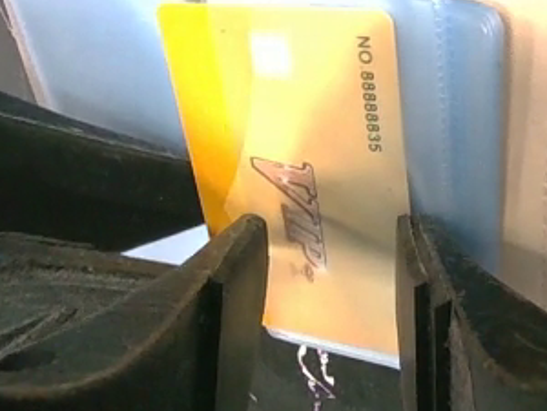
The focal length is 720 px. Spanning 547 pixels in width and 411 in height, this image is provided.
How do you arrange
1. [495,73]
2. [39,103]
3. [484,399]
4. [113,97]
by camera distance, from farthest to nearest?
[39,103] → [113,97] → [495,73] → [484,399]

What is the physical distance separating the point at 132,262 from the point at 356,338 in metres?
0.061

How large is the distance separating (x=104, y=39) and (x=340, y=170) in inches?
2.84

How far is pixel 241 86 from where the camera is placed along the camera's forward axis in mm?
151

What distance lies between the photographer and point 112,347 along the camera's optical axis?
3.20 inches

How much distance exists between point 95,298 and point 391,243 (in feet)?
0.199

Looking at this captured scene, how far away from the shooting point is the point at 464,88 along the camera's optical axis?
0.403 ft

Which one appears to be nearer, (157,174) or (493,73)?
(493,73)

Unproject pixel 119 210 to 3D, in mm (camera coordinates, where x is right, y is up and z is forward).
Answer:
(-37, -1, 181)

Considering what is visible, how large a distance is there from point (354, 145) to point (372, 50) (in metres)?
0.022

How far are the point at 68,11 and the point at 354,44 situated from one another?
3.40 inches

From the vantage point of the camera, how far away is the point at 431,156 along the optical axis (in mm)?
134

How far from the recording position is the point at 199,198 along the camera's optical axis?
0.176 metres

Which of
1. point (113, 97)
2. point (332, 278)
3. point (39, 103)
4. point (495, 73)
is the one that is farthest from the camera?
point (39, 103)

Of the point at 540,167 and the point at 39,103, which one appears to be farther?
the point at 39,103

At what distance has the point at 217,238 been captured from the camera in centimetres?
12.5

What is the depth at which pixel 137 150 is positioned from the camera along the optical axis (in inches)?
6.85

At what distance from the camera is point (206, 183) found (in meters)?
0.171

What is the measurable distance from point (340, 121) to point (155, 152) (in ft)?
0.173

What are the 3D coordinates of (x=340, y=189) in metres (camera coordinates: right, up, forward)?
(0.014, 0.004, 0.152)

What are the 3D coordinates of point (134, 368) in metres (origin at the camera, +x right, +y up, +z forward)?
(-0.013, -0.015, 0.071)

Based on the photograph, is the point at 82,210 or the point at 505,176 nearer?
the point at 505,176

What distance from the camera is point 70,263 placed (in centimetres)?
13.7
